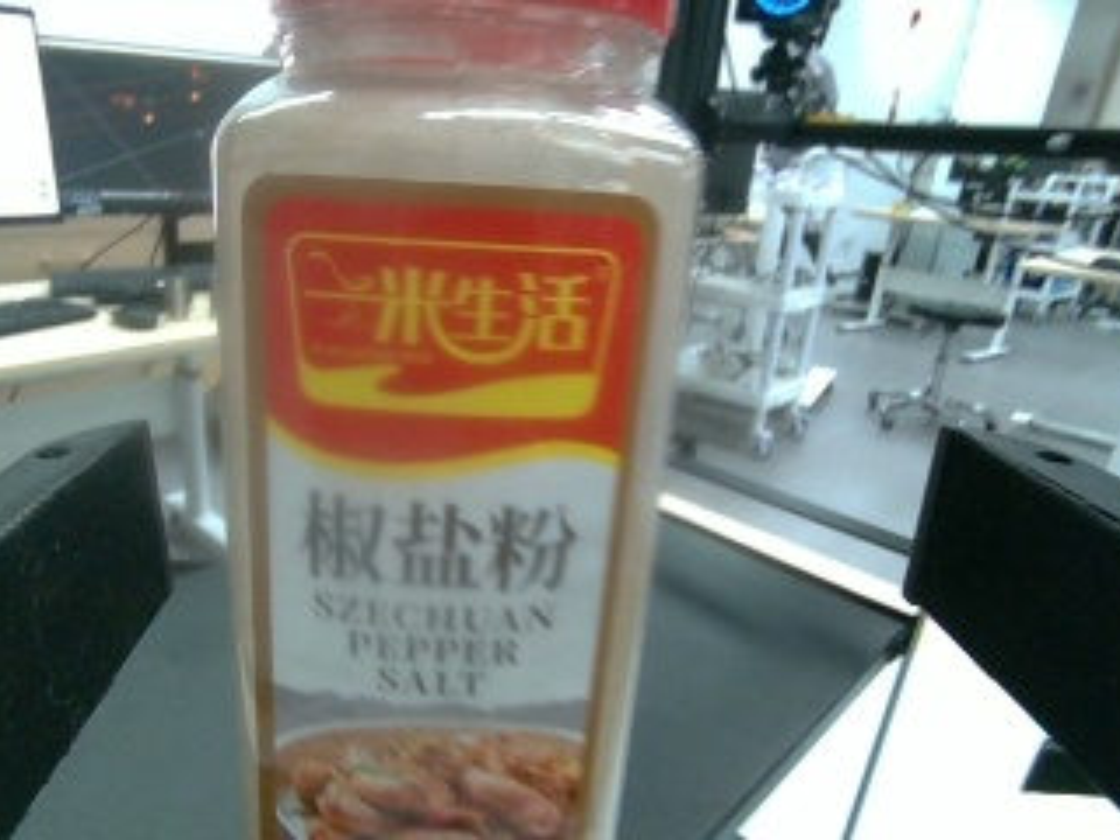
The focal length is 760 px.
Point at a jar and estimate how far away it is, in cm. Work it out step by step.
Pixel: (453, 456)
Edge pixels: (222, 420), (670, 420)
Size in the image = 670 - 222 = 448 px
Actual size: about 6.7 cm
Depth = focal length * actual size / size in the image = 760 * 6.7 / 448 = 11.4 cm
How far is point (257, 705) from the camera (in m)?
0.12
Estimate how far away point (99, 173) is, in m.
1.48
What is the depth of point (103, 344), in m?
1.22
